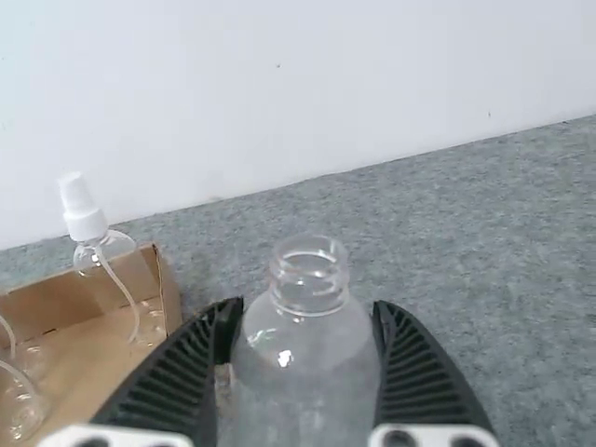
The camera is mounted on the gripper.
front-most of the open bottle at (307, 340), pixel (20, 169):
open bottle at (307, 340)
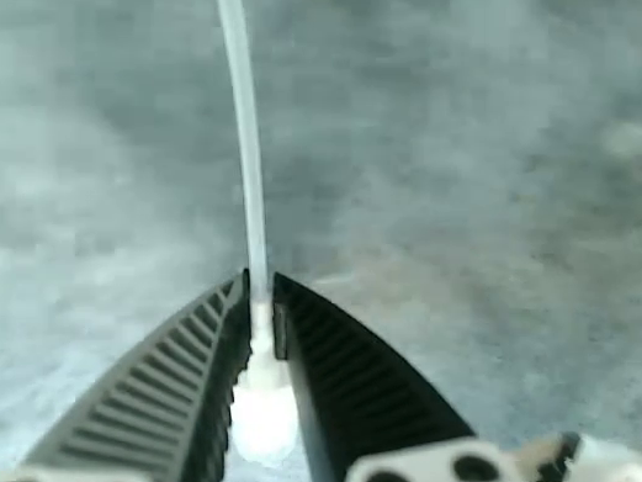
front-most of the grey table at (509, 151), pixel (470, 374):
grey table at (509, 151)
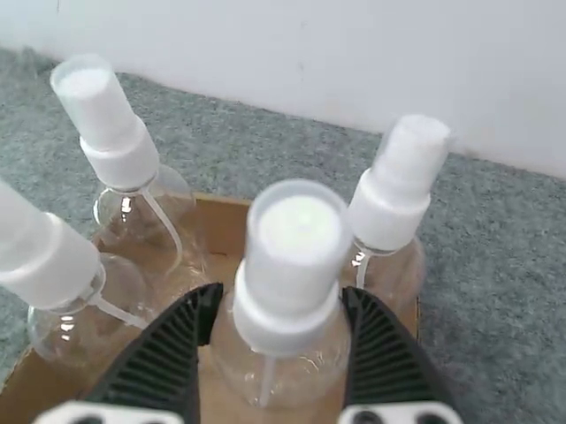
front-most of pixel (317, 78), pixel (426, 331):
pixel (426, 331)
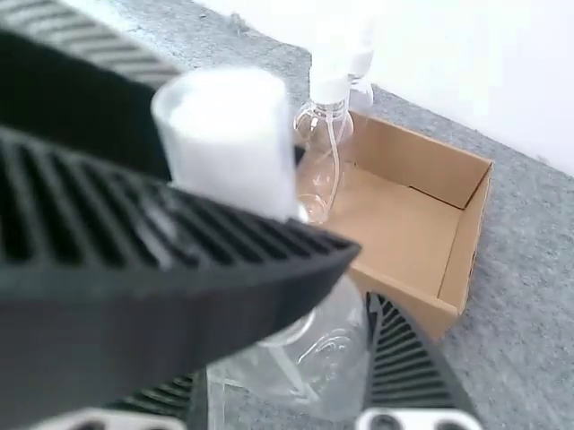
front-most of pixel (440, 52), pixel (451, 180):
pixel (451, 180)
